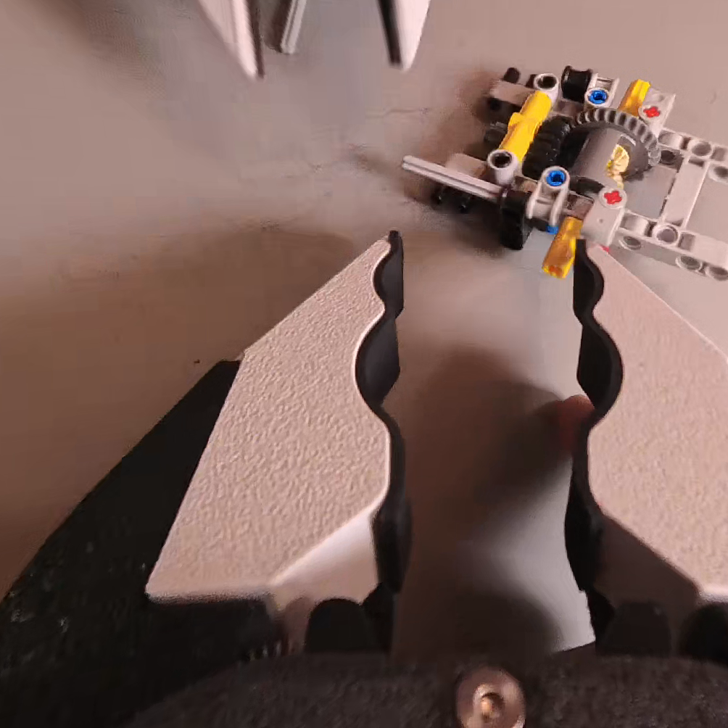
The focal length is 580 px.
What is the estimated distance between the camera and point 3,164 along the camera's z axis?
18.5cm

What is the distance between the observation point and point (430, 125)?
0.18m

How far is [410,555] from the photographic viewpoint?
148 millimetres

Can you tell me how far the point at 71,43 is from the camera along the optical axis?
0.643ft

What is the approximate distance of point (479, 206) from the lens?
17.0 cm

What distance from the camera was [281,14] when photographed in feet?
0.64

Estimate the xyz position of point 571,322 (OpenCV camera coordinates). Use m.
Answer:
(0.061, -0.013, 0.158)

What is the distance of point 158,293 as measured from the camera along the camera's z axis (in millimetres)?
171

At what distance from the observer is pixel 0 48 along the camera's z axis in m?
0.20

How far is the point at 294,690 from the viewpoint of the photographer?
57 mm

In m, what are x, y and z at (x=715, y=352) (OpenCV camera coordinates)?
(0.058, -0.002, 0.085)

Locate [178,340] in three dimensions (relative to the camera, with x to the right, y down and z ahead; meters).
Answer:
(-0.044, -0.008, 0.167)
